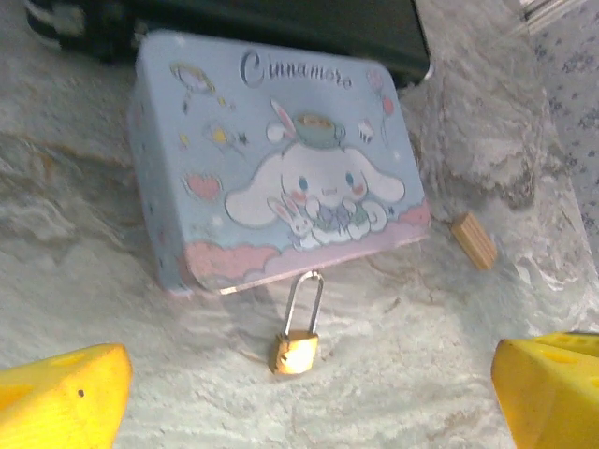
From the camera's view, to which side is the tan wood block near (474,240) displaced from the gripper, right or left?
right
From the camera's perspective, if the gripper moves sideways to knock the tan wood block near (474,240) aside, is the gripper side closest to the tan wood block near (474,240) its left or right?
right
